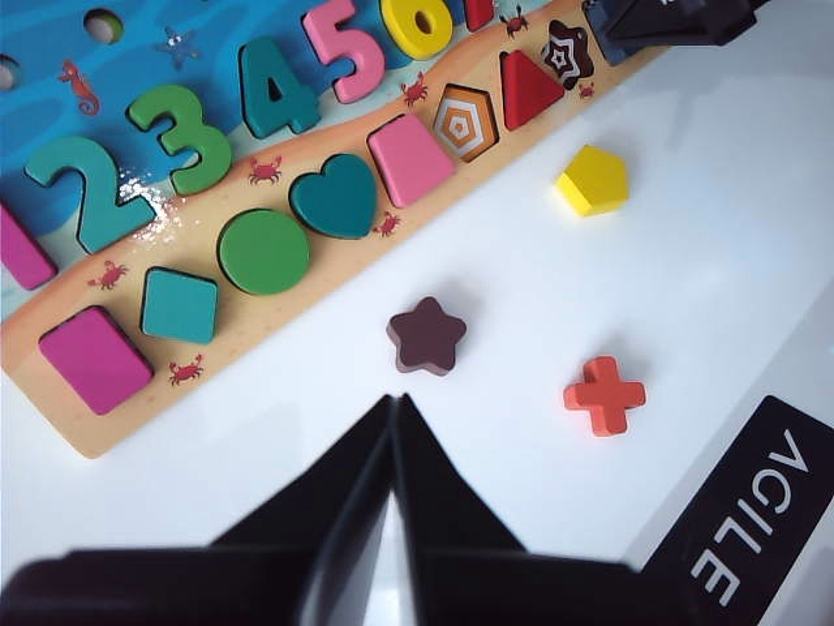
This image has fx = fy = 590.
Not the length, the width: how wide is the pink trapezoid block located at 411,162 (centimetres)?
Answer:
The real width of the pink trapezoid block located at 411,162 is roughly 3.1 cm.
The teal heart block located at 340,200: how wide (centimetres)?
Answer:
Measured across, the teal heart block located at 340,200 comes to 3.8 cm.
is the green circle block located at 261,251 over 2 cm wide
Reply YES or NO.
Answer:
YES.
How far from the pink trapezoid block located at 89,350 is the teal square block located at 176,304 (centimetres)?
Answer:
The estimated distance from the pink trapezoid block located at 89,350 to the teal square block located at 176,304 is 3.4 cm.
